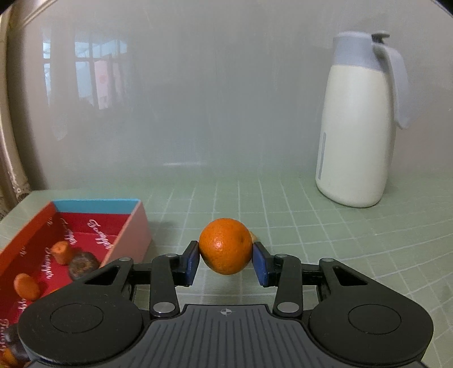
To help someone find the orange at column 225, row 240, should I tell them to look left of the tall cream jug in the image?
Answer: Yes.
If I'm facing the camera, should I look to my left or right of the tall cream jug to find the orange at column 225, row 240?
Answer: Right.
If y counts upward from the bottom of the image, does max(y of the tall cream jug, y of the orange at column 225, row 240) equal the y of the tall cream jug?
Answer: Yes.
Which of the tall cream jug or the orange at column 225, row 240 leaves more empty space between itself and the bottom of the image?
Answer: The tall cream jug.
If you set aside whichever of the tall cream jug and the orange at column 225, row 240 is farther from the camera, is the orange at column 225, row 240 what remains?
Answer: Yes.
